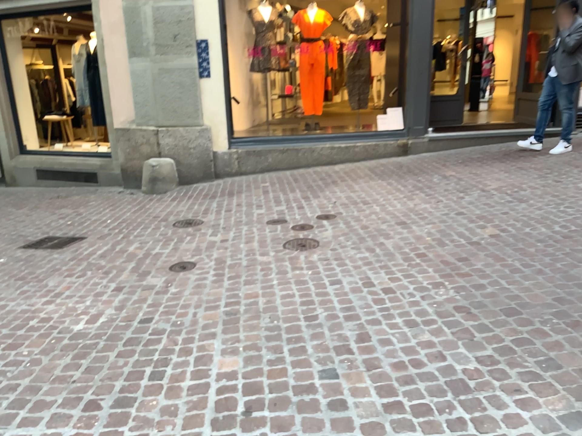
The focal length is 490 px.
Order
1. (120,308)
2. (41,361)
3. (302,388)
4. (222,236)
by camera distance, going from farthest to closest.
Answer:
1. (222,236)
2. (120,308)
3. (41,361)
4. (302,388)

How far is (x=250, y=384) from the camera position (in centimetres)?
214

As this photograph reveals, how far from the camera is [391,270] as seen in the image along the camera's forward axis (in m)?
3.20

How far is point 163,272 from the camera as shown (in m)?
3.52

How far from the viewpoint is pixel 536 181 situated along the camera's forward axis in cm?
492

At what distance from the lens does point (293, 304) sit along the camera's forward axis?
9.34 ft

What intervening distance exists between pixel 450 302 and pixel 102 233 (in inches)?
130

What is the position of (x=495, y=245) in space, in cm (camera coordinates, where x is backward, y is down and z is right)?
(-344, 19, 148)

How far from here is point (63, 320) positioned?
2.88 meters

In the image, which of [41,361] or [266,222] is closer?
[41,361]

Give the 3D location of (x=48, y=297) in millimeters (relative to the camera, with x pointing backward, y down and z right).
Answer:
(-3227, 527, -1582)

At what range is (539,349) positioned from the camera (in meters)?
2.20

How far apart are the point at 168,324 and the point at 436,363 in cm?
145

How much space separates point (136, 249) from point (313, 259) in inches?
61.3

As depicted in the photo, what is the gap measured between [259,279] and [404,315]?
105 centimetres

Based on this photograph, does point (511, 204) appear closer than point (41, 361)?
No

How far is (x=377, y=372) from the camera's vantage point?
2.15m

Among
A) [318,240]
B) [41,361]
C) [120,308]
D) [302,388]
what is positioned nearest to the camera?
[302,388]

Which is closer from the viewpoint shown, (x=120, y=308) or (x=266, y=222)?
(x=120, y=308)

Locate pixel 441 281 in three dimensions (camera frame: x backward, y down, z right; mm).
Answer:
(-2961, 386, 944)

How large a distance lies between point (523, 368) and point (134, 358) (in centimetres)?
180

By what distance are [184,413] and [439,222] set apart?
108 inches

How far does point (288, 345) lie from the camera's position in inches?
95.1
